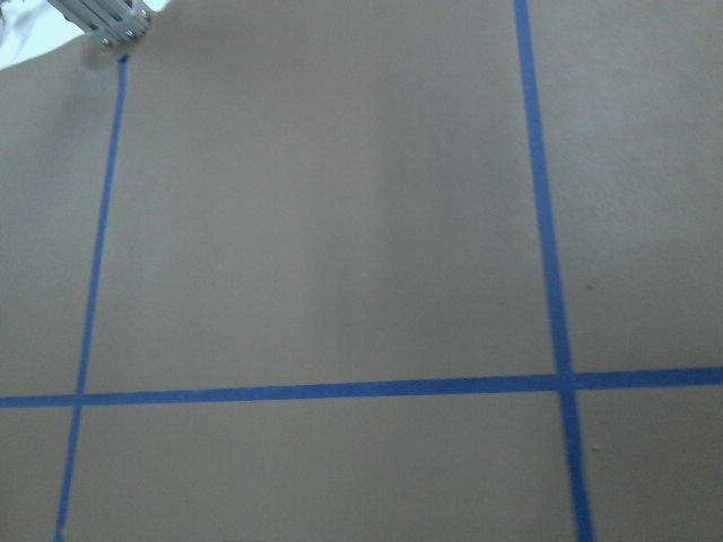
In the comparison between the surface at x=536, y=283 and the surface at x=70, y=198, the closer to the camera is the surface at x=536, y=283.
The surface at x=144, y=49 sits 21.6 inches from the camera.
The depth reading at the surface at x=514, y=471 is 12.3 inches.
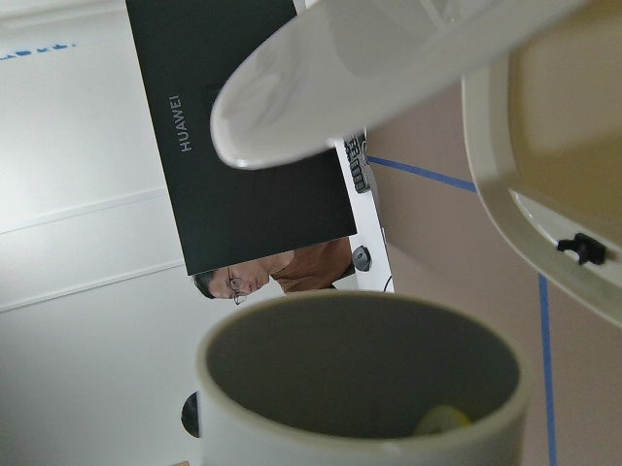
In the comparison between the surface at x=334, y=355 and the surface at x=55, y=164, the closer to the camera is the surface at x=334, y=355.
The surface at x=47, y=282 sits 98.7 inches from the camera.
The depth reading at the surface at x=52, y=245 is 97.6 inches.
